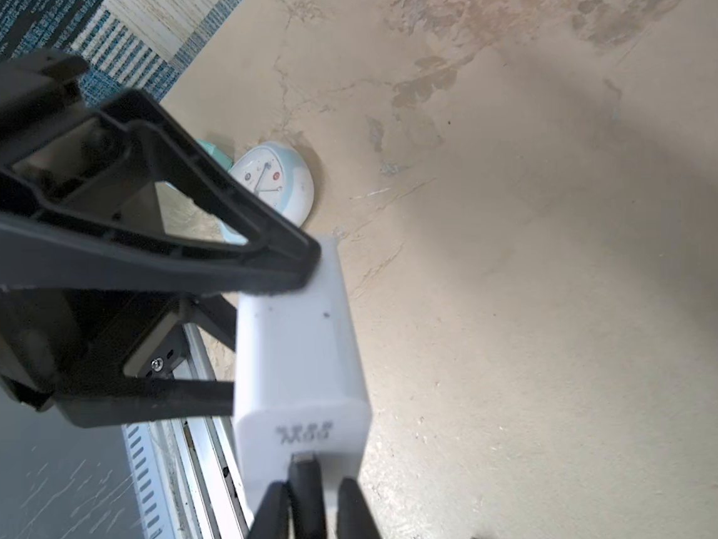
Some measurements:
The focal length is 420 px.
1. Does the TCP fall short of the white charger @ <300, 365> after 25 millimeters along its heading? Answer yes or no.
No.
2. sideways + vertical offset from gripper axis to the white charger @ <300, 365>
4 millimeters to the left and 28 millimeters up, then it's aligned.
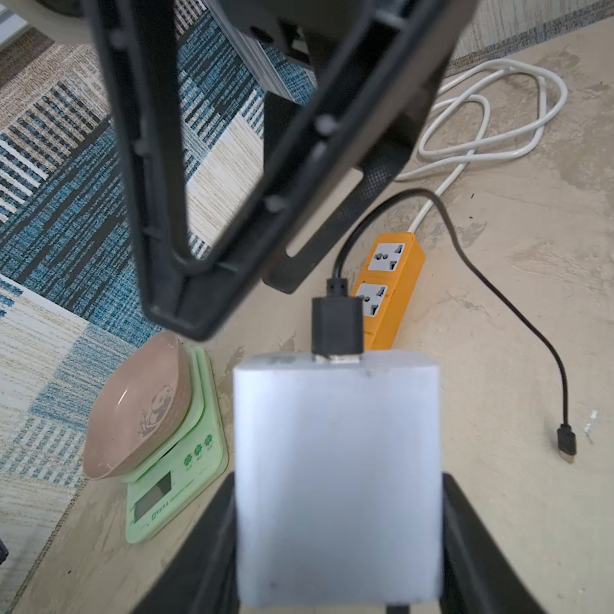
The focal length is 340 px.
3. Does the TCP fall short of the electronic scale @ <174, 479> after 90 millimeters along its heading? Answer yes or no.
Yes.
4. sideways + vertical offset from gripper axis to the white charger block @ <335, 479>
2 millimeters to the left and 27 millimeters up, then it's aligned.
